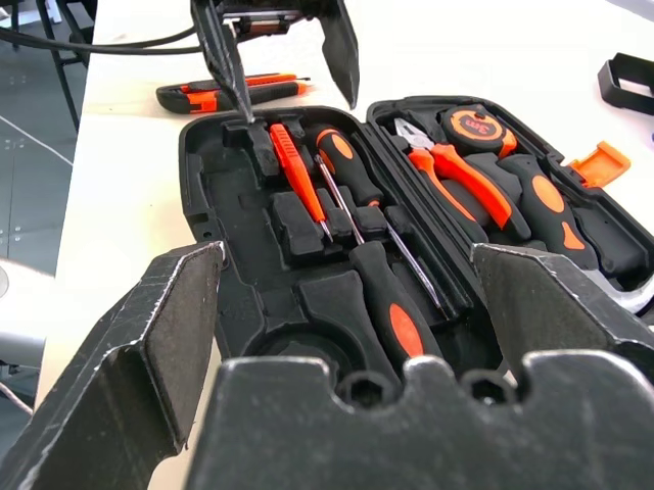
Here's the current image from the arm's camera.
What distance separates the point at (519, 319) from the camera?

8.2 centimetres

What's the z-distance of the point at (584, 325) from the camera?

6.3 centimetres

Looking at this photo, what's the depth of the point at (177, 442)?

6.9 centimetres

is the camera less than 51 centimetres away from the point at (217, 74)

Yes

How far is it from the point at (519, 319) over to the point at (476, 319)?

14.3 centimetres

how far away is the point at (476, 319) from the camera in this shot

21.6 centimetres

